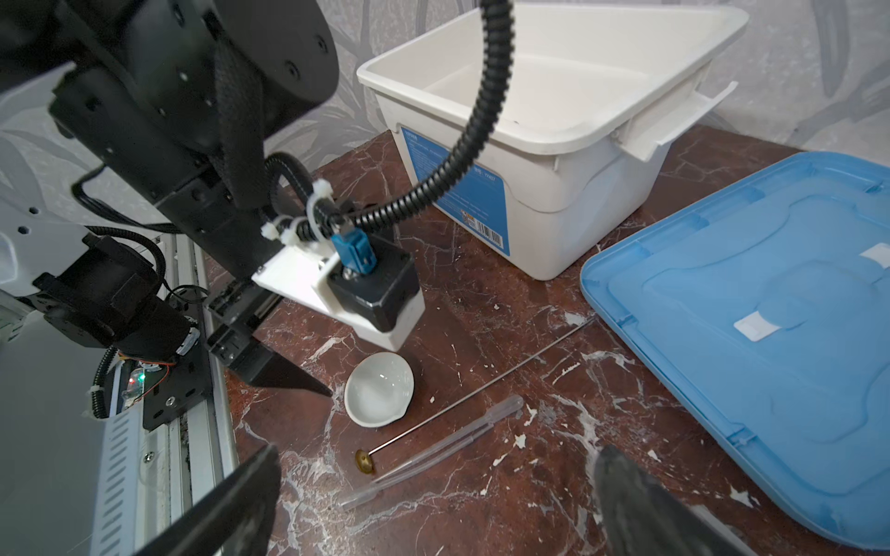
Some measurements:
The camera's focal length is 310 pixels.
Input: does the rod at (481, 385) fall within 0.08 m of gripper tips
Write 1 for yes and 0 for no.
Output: 0
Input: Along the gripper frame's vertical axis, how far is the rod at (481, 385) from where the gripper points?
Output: Down 0.126 m.
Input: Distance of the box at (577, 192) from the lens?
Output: 0.256 m.
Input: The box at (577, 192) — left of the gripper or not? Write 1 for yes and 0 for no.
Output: 0
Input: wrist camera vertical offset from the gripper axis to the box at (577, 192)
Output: Up 0.032 m.
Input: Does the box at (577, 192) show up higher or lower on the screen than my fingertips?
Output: Higher.
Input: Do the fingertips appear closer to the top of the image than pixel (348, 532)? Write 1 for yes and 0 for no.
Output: 1.
